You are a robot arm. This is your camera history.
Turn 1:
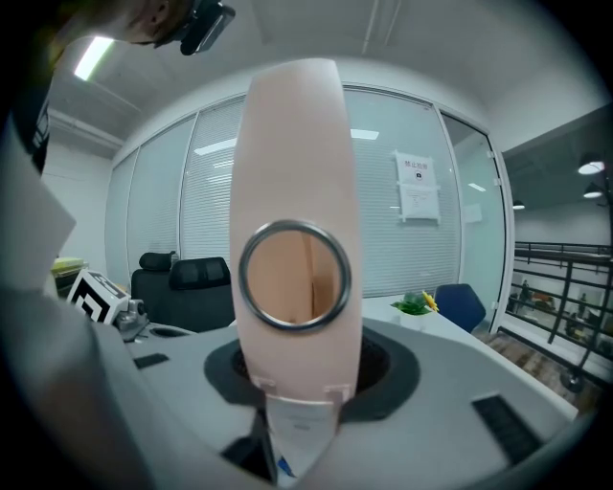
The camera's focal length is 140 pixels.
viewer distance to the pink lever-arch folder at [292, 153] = 2.4 in
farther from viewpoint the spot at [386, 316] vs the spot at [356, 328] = the spot at [386, 316]
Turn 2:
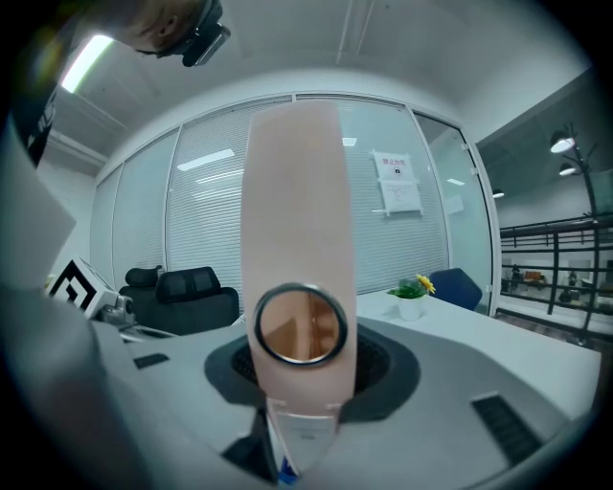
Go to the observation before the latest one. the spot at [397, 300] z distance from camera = 30.2 in
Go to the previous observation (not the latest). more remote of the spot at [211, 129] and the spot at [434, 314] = the spot at [211, 129]
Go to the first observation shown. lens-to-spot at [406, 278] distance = 33.6 in
